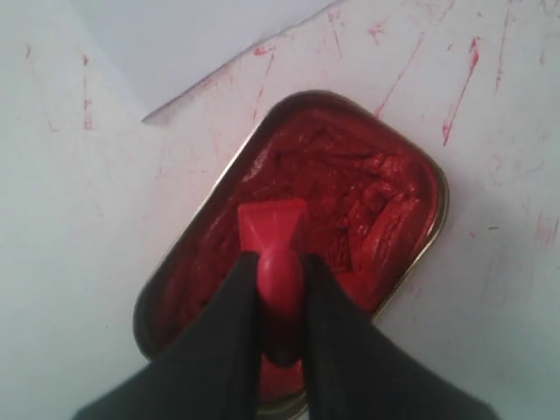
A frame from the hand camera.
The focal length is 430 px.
Kindly provide the distance between the stamp at pixel (272, 230) and the spot at pixel (100, 247). Tell me briefly. About 109 millimetres.
In this image, which is closer: the spot at pixel (100, 247) or the stamp at pixel (272, 230)? Answer in a sentence. That's the stamp at pixel (272, 230).
what's the real distance the spot at pixel (468, 331) to the spot at pixel (459, 211)
Answer in a sentence. My estimate is 52 millimetres.
What depth would a depth sensor at the camera report for the spot at pixel (374, 337)? Answer in a sentence. I'd estimate 79 millimetres.
Please give distance of the spot at pixel (12, 367) from the spot at pixel (374, 337). Tell me briefly. ~186 millimetres
